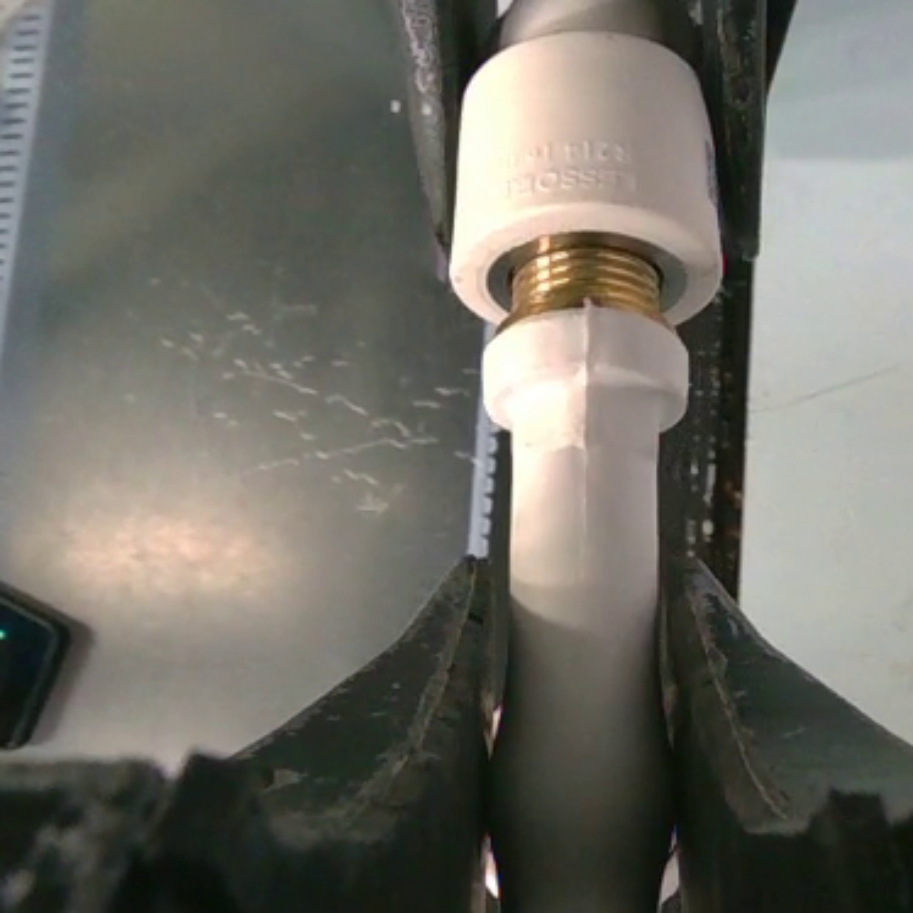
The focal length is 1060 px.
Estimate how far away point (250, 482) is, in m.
0.606
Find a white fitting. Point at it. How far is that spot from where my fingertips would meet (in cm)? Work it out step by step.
Where the fingertips would meet: pixel (584, 577), depth ~ 14.9 cm
White fitting: pixel (584, 120), depth ~ 13.3 cm
Ahead = object depth - fingertip depth = 13.3 - 14.9 = -1.6 cm
Right of the fingertips ~ 0.0 cm
Down from the fingertips ~ -6.0 cm
Straight-line distance = sqrt(ahead**2 + right**2 + down**2) = sqrt((-1.6)**2 + 0.0**2 + (-6.0)**2) = 6.2 cm
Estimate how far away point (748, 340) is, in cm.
54.4
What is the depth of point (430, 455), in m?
0.578
